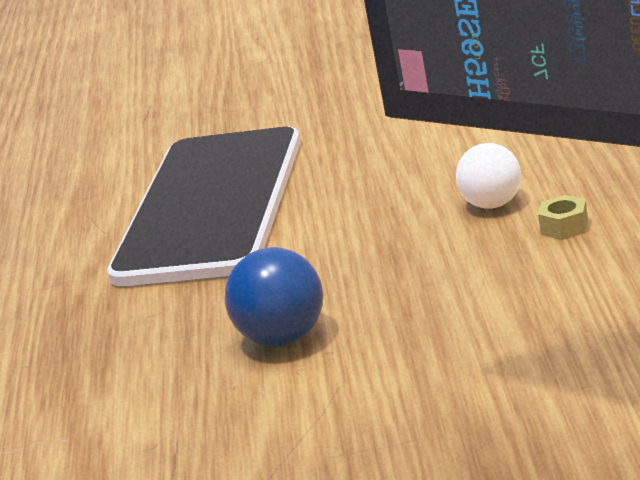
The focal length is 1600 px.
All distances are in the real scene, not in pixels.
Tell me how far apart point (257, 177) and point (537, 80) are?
0.290 meters

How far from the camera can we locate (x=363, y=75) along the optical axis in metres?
0.892

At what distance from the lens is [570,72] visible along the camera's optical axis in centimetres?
49.7

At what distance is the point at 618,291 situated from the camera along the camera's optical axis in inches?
25.06

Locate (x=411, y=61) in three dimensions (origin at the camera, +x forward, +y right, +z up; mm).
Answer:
(533, 30, 59)

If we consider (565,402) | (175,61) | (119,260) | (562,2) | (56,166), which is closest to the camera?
(562,2)

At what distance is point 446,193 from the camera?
74.2cm

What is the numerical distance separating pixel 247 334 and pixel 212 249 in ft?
0.300

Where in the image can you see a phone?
(206,207)

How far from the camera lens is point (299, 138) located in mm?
821

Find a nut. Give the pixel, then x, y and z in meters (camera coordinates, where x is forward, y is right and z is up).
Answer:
(563, 217), at (0.678, 0.103, 0.010)

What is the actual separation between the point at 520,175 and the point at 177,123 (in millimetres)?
240

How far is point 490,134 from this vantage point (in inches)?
31.14

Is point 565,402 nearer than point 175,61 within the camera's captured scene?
Yes

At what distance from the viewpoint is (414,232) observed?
2.343 feet

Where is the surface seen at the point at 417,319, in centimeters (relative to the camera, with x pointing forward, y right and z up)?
(64.7, 3.9, -3.2)

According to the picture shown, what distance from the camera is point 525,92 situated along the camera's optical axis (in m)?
0.511

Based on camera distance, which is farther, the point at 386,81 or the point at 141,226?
the point at 141,226

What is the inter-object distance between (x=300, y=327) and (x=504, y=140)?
19.7 centimetres
